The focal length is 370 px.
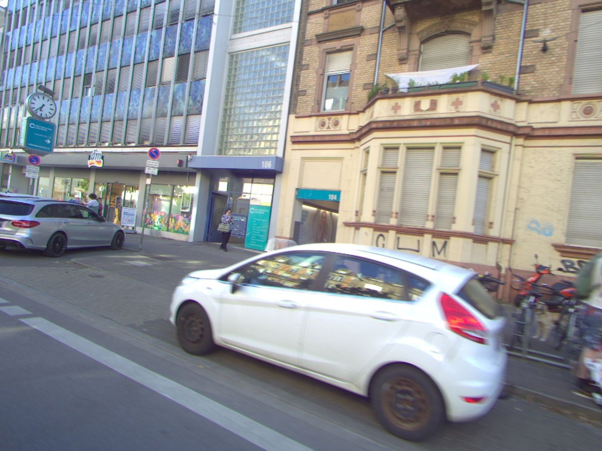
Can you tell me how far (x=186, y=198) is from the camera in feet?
61.7

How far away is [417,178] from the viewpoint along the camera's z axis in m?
10.8

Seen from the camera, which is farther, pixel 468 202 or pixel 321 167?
pixel 321 167

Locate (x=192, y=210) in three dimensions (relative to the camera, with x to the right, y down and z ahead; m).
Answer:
(-4.98, -0.65, 17.40)

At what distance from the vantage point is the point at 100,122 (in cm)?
2223

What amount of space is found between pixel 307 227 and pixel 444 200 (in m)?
6.58

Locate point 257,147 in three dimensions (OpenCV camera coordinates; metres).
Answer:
(-2.34, -4.07, 20.37)

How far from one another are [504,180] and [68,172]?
25810mm

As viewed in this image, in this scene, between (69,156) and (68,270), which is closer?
(68,270)

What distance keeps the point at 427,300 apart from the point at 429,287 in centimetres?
12

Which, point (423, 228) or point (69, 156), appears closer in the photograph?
point (423, 228)

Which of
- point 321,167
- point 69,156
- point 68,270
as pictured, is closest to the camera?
point 68,270

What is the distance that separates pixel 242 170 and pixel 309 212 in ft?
11.9

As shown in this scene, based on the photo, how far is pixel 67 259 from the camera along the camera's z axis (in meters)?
10.1

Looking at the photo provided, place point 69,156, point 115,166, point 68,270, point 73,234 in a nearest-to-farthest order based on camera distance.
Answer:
point 68,270
point 73,234
point 115,166
point 69,156

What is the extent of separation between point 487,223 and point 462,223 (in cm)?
88

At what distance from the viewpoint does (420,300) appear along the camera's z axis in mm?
3075

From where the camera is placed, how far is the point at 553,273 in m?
9.55

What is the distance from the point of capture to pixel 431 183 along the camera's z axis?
34.5 feet

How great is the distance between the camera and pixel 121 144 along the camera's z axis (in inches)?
817

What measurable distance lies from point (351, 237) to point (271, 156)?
4.56m

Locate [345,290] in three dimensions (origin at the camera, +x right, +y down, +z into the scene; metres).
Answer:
(0.45, 0.63, 3.71)

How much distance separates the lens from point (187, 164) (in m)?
17.0
